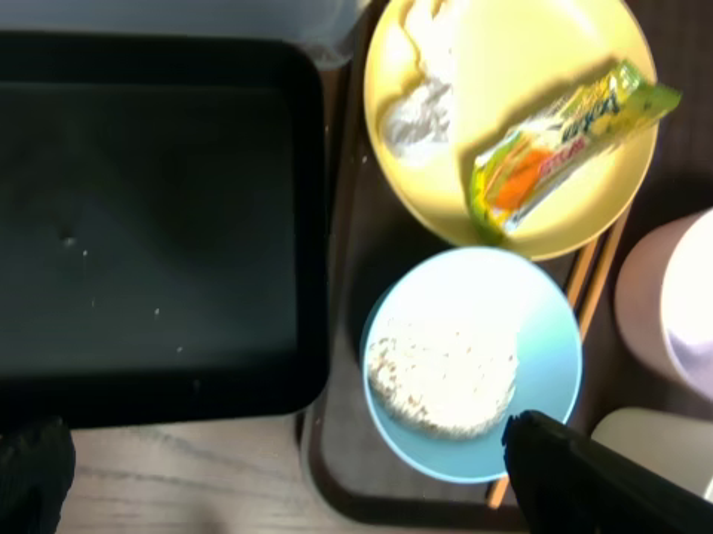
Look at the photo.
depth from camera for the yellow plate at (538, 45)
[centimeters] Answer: Roughly 30 centimeters
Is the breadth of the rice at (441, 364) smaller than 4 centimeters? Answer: No
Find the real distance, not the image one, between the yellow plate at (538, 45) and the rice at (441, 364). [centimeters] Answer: Roughly 21 centimeters
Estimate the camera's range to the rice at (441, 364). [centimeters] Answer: Roughly 29 centimeters
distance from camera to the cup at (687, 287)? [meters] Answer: Roughly 0.32 meters
